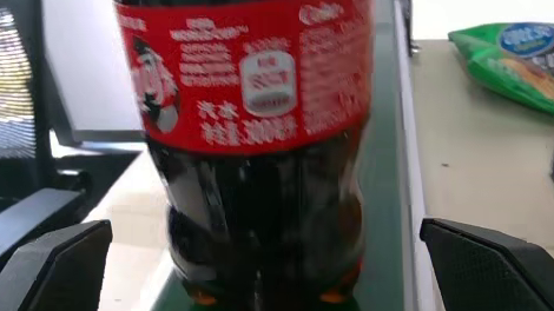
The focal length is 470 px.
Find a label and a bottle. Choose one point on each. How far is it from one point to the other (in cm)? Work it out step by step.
Label: pixel (265, 74), depth ≈ 9.6 cm
Bottle: pixel (244, 0), depth ≈ 8.8 cm
Difference across the image ≈ 1.3 cm
Depth difference = 9.6 − 8.8 = 0.8 cm
Straight-line distance = √(difference across the image² + depth difference²) = √(1.3² + 0.8²) = 1.5 cm
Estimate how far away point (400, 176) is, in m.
0.201
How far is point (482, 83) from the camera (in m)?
0.404
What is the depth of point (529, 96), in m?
0.375
